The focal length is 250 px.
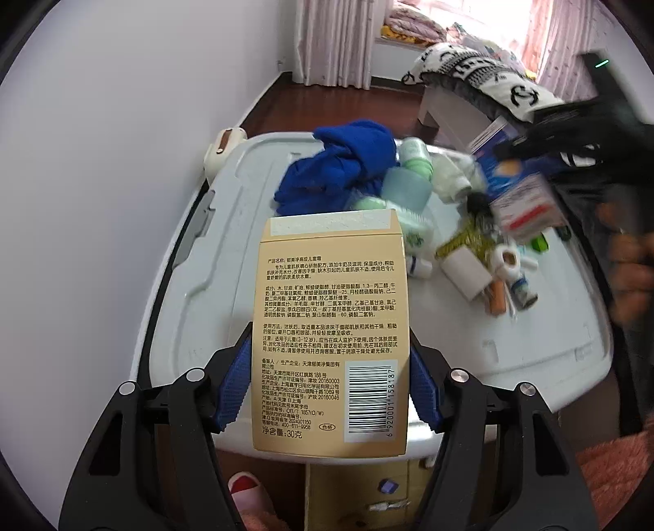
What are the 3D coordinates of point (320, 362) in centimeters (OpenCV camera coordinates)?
(-0.3, 3.8, 9.4)

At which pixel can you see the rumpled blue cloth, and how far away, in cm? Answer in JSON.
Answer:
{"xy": [343, 163], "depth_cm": 23.8}

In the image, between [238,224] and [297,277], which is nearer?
[297,277]

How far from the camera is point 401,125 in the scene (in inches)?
48.87

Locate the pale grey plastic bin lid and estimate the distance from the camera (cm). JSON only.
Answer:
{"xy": [203, 261], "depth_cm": 24.6}

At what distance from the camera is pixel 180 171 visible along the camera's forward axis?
1.841 feet

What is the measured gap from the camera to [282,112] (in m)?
1.256

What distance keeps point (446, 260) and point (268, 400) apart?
0.226 meters

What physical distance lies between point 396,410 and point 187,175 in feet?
2.438

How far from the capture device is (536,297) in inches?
8.71

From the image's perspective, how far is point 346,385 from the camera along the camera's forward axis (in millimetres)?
90

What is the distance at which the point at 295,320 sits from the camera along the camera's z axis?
10.2 cm

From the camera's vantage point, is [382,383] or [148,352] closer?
[382,383]

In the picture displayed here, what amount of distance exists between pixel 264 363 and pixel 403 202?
24.3 centimetres

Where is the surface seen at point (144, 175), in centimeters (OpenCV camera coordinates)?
(-40.2, -19.7, 41.5)

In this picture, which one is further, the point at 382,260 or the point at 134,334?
the point at 134,334

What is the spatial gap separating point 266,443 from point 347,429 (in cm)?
3.5

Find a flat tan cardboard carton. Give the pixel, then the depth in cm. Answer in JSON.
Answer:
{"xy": [330, 326], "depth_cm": 9.9}

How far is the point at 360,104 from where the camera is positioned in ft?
4.492

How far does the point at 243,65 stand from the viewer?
792 mm
